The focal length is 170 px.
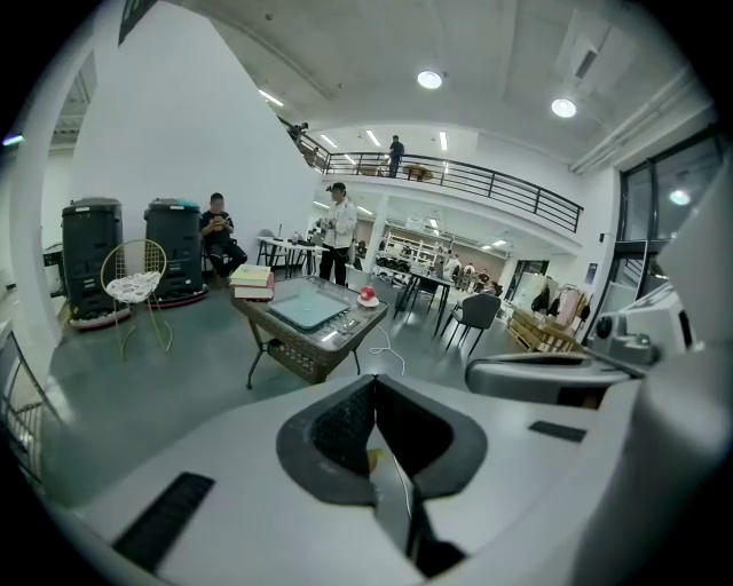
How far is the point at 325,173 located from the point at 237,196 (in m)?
3.954

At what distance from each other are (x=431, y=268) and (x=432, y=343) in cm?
108.9

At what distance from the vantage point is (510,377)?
0.264 feet

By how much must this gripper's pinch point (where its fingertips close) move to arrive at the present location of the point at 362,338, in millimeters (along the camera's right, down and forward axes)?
(-32, 137, 595)

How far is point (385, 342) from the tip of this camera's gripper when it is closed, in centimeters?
180.3

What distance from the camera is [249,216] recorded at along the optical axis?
2357 mm

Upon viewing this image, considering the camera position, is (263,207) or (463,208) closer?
(263,207)

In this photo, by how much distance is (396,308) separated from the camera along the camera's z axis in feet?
8.986

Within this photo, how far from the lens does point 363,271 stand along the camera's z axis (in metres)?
5.033

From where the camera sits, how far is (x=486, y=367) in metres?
0.095

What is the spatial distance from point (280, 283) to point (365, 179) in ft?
15.765

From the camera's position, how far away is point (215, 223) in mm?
1770

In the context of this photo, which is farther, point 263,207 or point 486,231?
point 486,231

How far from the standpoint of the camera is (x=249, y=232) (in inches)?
96.88

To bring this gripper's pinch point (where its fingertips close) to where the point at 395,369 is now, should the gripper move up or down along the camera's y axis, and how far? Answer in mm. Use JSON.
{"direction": "down", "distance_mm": 633}

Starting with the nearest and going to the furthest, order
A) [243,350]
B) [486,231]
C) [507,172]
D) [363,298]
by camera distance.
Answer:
[363,298] < [243,350] < [507,172] < [486,231]

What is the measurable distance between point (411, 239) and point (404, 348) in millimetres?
3872

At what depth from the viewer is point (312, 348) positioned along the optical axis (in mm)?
520

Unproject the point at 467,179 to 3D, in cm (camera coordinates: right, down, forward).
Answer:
(257.0, -294.2, 363.7)

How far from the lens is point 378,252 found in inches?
192.38

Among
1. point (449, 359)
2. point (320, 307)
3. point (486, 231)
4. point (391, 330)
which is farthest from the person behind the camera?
point (486, 231)

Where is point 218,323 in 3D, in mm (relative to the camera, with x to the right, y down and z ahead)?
(-1436, 295, 1339)

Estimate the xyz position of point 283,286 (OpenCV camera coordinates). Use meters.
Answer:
(-0.476, -0.033, 0.914)

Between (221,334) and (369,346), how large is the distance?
1392mm

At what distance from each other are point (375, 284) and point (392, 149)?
397.0cm

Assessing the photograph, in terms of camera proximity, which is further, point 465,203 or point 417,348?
point 465,203

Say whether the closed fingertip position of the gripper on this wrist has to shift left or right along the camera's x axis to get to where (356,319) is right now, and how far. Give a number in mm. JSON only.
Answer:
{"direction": "left", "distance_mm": 59}
